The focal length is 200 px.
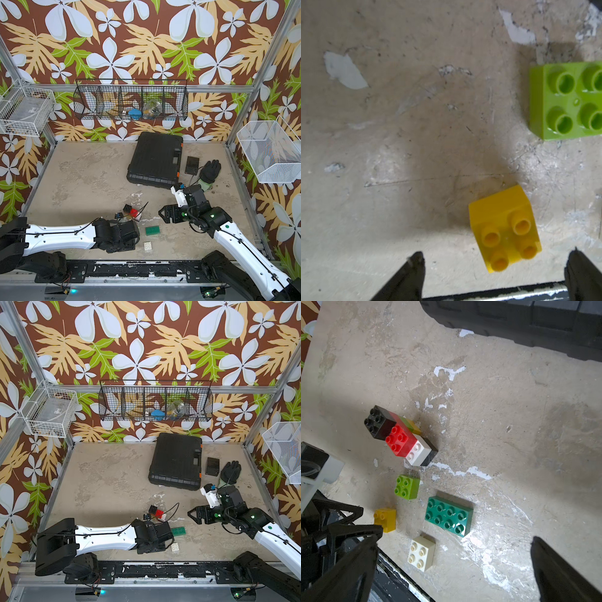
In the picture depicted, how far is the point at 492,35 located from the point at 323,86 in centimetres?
7.6

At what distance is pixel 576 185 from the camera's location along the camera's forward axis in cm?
11.5

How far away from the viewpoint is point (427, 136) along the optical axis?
10.8 centimetres

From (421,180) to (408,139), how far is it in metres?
0.02

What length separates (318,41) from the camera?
0.10 m

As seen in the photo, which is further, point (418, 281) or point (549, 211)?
point (549, 211)

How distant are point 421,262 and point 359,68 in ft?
0.28

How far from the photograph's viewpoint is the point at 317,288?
5.37 inches

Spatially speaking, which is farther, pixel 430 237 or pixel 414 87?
pixel 430 237

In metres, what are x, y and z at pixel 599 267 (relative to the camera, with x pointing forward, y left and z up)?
(0.135, -0.112, -0.084)

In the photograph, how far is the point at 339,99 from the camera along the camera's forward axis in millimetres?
104

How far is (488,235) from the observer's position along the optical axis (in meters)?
0.10

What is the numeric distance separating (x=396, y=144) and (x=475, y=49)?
5.8 centimetres

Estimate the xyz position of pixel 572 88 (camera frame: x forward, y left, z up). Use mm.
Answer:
(75, -50, 24)

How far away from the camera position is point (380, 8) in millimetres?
93

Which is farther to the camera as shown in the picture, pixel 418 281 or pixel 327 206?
pixel 327 206

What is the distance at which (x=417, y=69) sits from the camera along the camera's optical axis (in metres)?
0.10

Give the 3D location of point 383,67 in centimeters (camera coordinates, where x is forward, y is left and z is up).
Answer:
(10.0, 2.9, 3.4)

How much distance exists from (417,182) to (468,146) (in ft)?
0.11

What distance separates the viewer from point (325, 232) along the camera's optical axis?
12.5 cm
